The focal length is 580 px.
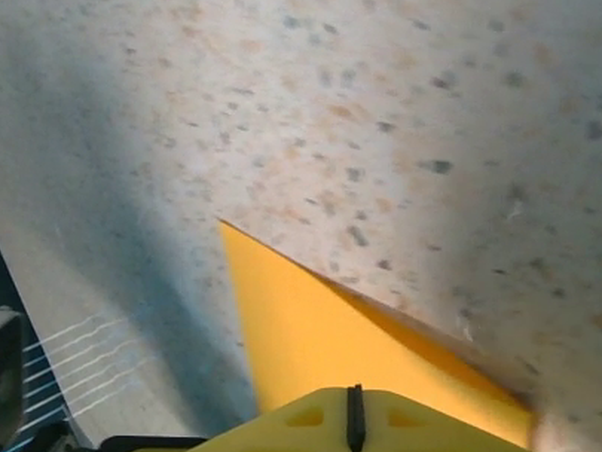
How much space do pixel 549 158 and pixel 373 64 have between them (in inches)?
1.23

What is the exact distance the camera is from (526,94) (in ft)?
0.224

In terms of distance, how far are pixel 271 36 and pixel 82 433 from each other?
2.313ft

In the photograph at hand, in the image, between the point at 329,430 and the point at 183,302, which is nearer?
the point at 329,430

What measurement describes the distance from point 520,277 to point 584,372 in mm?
16

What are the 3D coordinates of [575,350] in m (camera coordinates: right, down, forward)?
(0.038, 0.017, 0.078)

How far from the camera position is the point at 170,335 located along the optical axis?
9.41 inches

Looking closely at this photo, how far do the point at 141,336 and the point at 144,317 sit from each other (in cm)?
2.3

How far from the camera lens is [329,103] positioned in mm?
100

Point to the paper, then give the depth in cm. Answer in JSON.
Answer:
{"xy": [317, 332], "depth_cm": 13.6}

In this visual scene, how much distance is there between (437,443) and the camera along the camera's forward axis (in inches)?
2.79

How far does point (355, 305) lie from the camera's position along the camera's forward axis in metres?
0.119

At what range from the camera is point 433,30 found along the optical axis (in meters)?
0.076

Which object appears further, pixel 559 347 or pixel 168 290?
pixel 168 290

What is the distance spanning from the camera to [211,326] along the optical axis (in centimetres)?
19.5

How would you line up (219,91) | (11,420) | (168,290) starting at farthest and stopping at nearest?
1. (168,290)
2. (11,420)
3. (219,91)

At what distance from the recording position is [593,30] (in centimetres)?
5.9

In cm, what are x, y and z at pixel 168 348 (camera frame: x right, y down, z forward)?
(-5.4, 5.1, 24.9)
